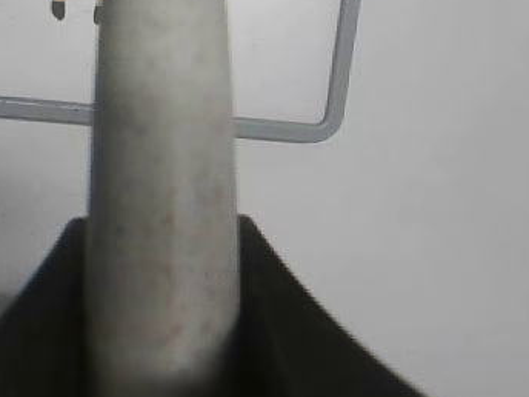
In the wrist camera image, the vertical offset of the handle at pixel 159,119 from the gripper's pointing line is 36 mm up.
